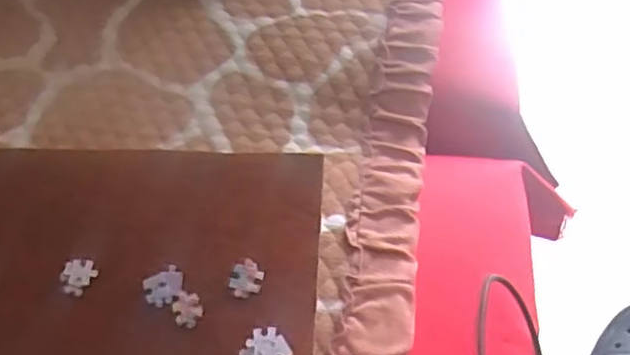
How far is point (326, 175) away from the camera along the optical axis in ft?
1.990

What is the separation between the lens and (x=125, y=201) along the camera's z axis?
56.1cm

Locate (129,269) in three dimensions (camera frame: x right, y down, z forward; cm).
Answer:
(-15.1, 7.5, 53.1)

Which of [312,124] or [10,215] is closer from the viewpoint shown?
[10,215]

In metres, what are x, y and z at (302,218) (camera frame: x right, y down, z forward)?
(-0.010, 0.033, 0.527)

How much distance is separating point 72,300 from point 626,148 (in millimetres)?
1396

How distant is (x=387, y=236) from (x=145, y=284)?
0.665 ft

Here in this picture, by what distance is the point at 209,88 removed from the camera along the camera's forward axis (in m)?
0.670

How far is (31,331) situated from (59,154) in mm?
158

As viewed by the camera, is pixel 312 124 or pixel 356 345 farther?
pixel 312 124

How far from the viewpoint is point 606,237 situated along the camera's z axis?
1501mm

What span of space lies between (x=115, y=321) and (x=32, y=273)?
86 millimetres

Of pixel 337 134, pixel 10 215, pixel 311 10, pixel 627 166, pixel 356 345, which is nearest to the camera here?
pixel 356 345

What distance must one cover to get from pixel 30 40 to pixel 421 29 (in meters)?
0.416

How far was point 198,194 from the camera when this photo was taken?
1.809 ft

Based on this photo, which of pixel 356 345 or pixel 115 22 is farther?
pixel 115 22

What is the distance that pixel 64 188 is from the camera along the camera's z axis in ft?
1.877

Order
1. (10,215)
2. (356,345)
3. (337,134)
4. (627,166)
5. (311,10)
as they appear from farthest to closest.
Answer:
(627,166) → (311,10) → (337,134) → (10,215) → (356,345)

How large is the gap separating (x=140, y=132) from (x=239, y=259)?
7.77 inches

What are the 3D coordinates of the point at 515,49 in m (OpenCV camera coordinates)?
(0.537, -0.343, 1.754)

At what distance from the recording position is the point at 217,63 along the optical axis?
685mm

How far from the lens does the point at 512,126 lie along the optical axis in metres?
0.688

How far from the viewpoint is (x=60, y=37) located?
69.9 centimetres
